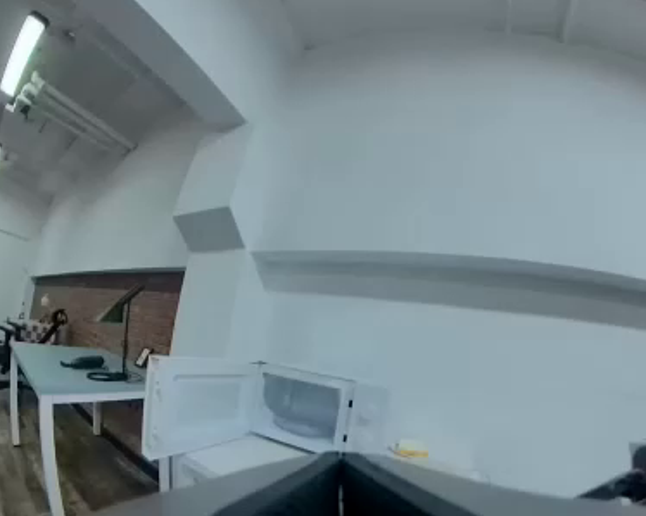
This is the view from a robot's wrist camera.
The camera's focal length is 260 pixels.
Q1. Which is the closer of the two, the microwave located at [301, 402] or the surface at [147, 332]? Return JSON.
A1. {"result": "microwave located at [301, 402]"}

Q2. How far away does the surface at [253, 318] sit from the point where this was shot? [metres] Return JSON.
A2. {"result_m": 1.210}

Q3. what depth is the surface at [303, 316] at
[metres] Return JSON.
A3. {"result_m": 1.164}

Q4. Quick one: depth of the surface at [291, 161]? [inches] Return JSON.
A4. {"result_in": 52.2}

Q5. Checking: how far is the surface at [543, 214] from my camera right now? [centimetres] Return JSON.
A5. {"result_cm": 77.9}

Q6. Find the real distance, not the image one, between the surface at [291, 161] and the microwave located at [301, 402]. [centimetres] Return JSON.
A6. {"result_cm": 111.3}

